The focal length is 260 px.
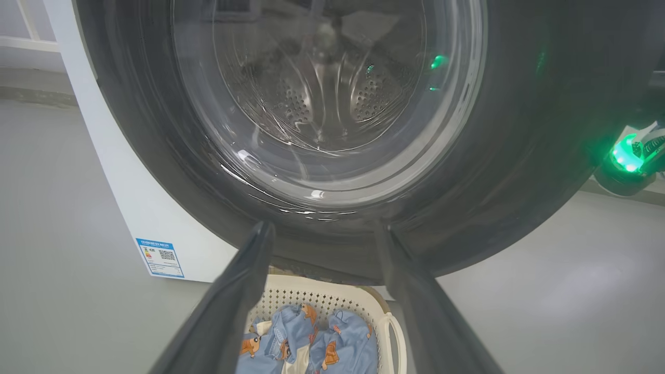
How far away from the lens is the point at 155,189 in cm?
38.3

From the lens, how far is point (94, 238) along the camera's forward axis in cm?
58.3

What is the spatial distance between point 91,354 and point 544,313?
3.106 ft

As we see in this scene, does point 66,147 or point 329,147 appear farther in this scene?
point 66,147

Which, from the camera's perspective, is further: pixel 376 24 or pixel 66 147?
pixel 66 147

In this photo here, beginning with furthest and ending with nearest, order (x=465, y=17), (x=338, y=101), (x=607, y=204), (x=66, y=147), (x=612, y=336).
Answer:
(x=607, y=204) → (x=66, y=147) → (x=612, y=336) → (x=338, y=101) → (x=465, y=17)

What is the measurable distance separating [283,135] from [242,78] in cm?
9.1

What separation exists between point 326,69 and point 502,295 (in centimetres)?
69.1

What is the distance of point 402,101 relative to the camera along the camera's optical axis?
1.101 feet

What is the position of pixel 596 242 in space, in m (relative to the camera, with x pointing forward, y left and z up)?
(0.885, -0.961, -0.220)

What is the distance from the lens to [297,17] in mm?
296

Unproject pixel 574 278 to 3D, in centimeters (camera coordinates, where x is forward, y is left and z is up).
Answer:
(72.4, -71.9, -28.6)

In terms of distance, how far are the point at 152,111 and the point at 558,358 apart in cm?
86.1

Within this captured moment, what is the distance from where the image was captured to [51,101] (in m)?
1.028

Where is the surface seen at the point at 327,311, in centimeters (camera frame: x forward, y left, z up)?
(47.6, 0.7, -24.2)

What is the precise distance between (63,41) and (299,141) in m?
0.291

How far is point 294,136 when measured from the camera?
37.3cm

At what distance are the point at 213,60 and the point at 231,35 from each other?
0.036m

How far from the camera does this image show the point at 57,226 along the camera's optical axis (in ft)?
1.932

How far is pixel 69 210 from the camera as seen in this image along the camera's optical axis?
636 mm

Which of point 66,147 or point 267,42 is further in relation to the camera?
point 66,147

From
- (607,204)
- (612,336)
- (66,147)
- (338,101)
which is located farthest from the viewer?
(607,204)

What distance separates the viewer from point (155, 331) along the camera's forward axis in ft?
1.470
